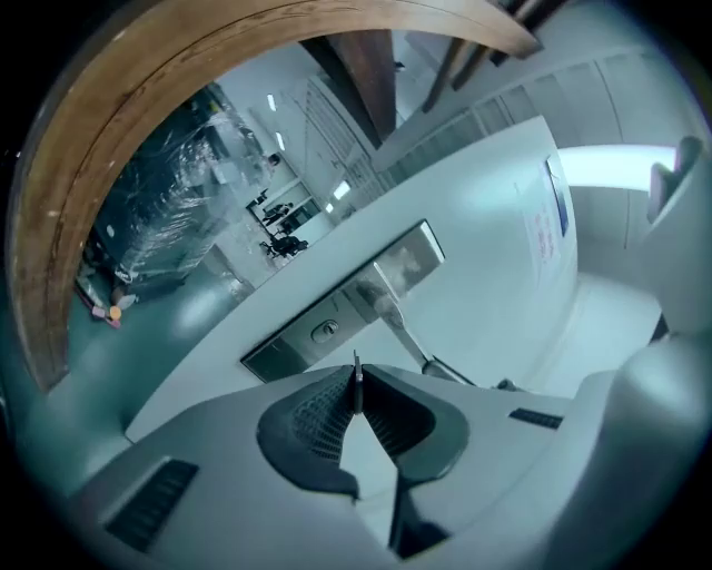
Operator: Guess how far the door seen at (490,279) is from the lens. Use a full sentence.
Robot: From the lens, the door seen at (490,279) is about 290 mm away.
Operator: camera to the metal lock plate seen at (292,344) distance pls
Use a full sentence.
Robot: By my estimate, the metal lock plate seen at (292,344) is 208 mm from the camera.
Operator: Give me the depth of the surface at (201,283). Use a full sentence.
Robot: The camera is separated from the surface at (201,283) by 1384 mm.
Operator: the surface at (452,224) further from lens than the surface at (336,290)
Write 1 for yes and 0 for no.
Robot: 1
Operator: Need to know how much deeper the surface at (480,325) is than the surface at (455,232). Use a full sentence.
Robot: Measured from the camera, the surface at (480,325) sits behind the surface at (455,232) by 61 mm.
Operator: Does the surface at (453,187) lie farther from the camera than the surface at (339,182)? Write 1 for yes and 0 for no.
Robot: 0
